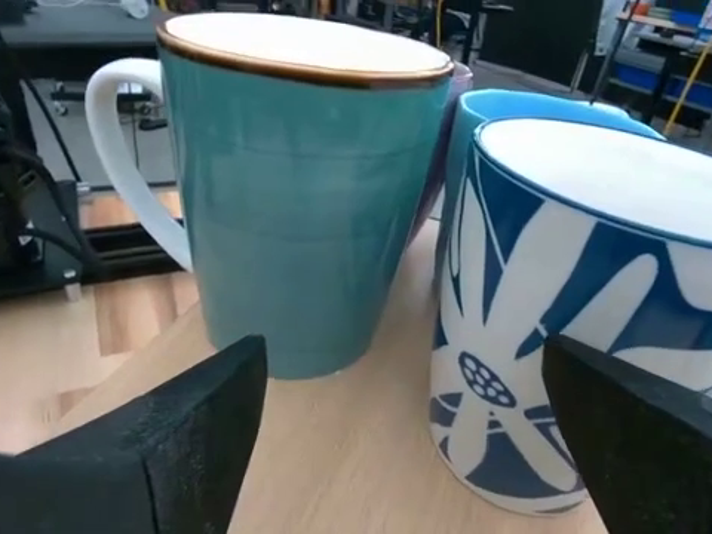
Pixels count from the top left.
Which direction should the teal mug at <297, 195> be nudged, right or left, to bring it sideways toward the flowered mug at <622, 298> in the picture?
Right.

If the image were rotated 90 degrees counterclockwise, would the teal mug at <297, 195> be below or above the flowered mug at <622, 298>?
Below.

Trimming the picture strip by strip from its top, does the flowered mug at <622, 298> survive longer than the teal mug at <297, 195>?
Yes.

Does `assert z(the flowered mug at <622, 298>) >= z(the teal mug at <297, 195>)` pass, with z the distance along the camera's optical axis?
No.

